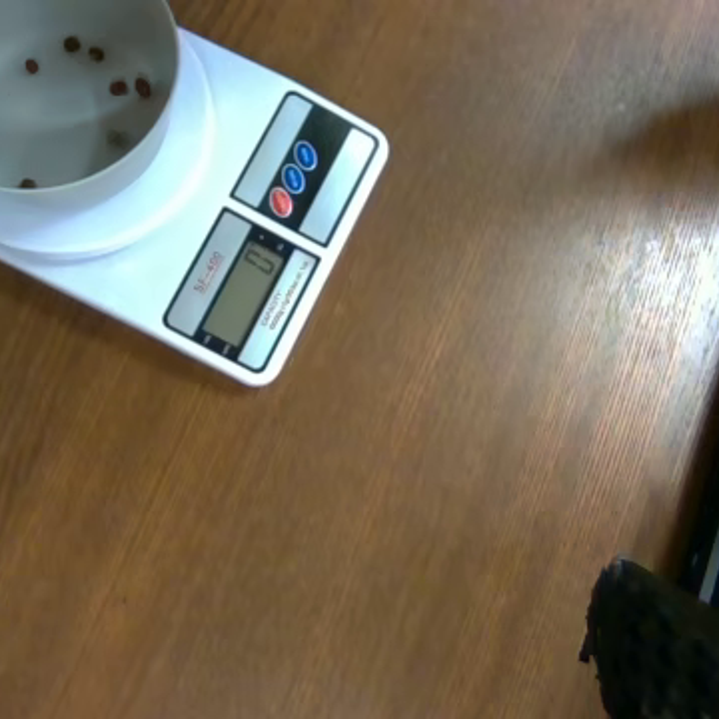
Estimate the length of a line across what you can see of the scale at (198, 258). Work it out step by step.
Physical size ≈ 15.2 cm
Opposite edges: (82, 300), (211, 45)
Size in pixels = sqrt((211 - 82)^2 + (300 - 45)^2) = 286 px
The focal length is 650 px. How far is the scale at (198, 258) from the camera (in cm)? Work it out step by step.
Distance = focal length * physical size / size in pixels = 650 * 15.2 / 286 = 34.5 cm
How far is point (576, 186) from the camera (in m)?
0.36
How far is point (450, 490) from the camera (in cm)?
33.0
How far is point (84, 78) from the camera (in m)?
0.32
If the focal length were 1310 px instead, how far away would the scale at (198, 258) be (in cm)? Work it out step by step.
Distance = focal length * physical size / size in pixels = 1310 * 15.2 / 286 = 69.6 cm
